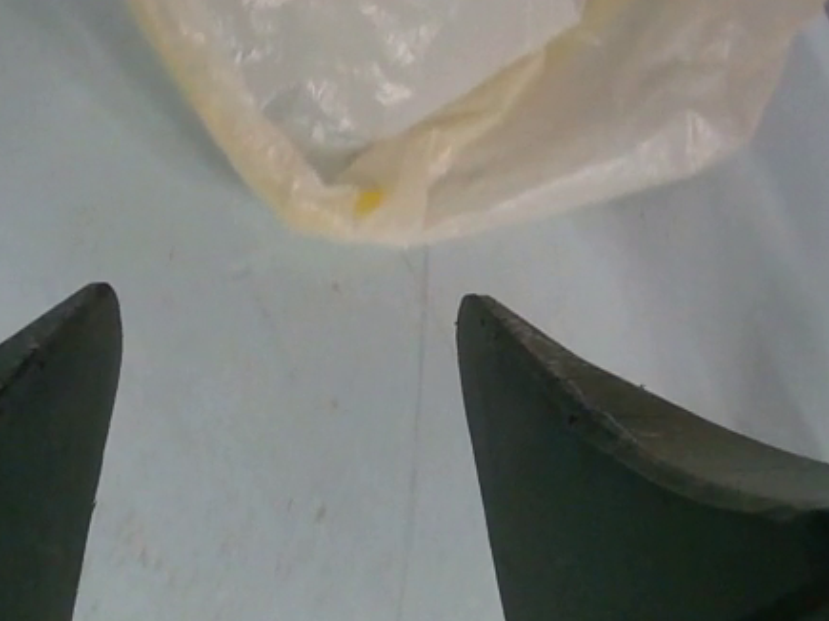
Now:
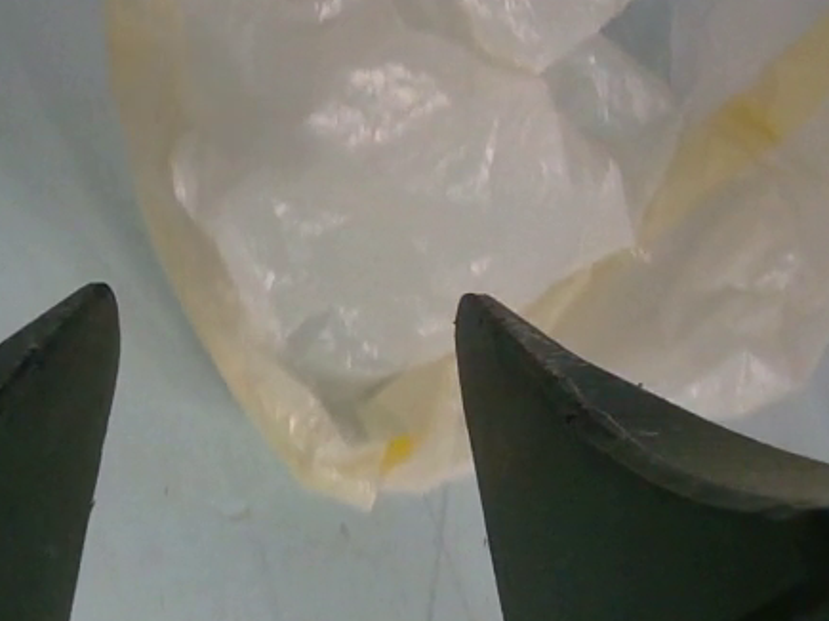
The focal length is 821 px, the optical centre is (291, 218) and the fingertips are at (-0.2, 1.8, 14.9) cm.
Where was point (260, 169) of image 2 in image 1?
out of view
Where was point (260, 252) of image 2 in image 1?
[226, 27]
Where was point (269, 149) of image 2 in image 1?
out of view
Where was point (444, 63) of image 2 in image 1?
out of view
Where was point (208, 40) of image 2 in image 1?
out of view
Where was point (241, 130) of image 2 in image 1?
out of view
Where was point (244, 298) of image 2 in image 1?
[219, 73]
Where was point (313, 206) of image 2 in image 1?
out of view
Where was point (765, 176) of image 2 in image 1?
out of view
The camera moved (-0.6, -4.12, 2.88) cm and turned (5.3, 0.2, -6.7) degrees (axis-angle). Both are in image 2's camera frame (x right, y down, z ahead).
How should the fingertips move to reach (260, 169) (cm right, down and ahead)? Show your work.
Same point in image 1: out of view, so can't triangulate
Depth ≈ 18.5 cm
Right of the camera = (x − centre x) × depth ÷ focal length = (260 − 291) × 18.5 ÷ 821 = -0.7 cm
Down from the camera = (y − centre y) × depth ÷ focal length = (169 − 218) × 18.5 ÷ 821 = -1.1 cm
From the fingertips = (right, down, depth) − fingertips = (-0.7, -1.1, 18.5) − (-0.2, 1.8, 14.9) = (-0.5, -2.9, 3.6) cm
Between the fingers? no
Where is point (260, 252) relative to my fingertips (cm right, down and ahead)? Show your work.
Same point in image 1: (226, 27)
Lens distortion: small
With the camera's turn undone = (226, 27) rotated by (-5.3, -0.2, 6.7) degrees = (242, 99)
Shift in y = 99 − 252 = -153 px
Pixels from centre = 99 − 218 = -119 px
Depth = (focal length × move down − pixels from centre × move ahead) ÷ shift = (821 × (-4.12) − (-119) × 2.88) ÷ (-153) = (-3382.52 − (-342.72)) ÷ (-153) = -3039.8 ÷ (-153) = 19.9 cm
Right of the camera = (x − centre x) × depth ÷ focal length = (260 − 291) × 19.9 ÷ 821 = -0.8 cm
Down from the camera = (y − centre y) × depth ÷ focal length = (252 − 218) × 19.9 ÷ 821 = 0.8 cm
From the fingertips = (right, down, depth) − fingertips = (-0.8, 0.8, 19.9) − (-0.2, 1.8, 14.9) = (-0.6, -1.0, 5.0) cm
Between the fingers? no
